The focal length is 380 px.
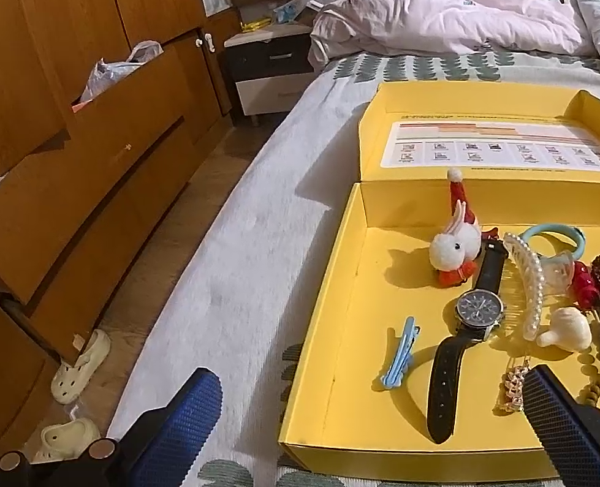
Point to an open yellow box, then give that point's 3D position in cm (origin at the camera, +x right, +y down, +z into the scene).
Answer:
(339, 306), at (2.9, 4.8, 28.5)

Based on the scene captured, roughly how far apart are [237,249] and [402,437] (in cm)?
26.2

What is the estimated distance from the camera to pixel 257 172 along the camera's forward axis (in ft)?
1.740

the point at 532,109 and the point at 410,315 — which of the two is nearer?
the point at 410,315

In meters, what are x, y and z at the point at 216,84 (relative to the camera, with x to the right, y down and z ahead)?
(-0.390, -0.696, 1.551)

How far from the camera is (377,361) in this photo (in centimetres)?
26.2

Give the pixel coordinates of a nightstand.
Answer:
(271, 67)

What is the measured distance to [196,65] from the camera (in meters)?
1.406

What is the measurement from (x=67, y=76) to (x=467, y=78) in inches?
39.79

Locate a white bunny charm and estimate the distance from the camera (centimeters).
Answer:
(452, 248), 27.3 centimeters

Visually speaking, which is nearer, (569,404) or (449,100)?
(569,404)

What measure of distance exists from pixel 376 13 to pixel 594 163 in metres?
0.673

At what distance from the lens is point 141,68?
0.910m

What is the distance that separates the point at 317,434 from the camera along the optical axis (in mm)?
220

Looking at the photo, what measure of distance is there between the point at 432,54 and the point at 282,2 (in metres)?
1.093

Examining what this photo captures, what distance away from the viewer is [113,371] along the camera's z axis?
877 millimetres

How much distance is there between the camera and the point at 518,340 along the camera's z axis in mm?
235

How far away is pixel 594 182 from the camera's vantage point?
278 millimetres

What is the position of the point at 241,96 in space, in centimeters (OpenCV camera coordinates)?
(-27.5, -65.0, 159.0)

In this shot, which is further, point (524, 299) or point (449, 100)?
point (449, 100)

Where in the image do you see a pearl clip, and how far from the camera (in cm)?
(529,288), 23.7 cm

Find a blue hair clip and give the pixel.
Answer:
(401, 352)

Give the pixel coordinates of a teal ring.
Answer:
(553, 236)
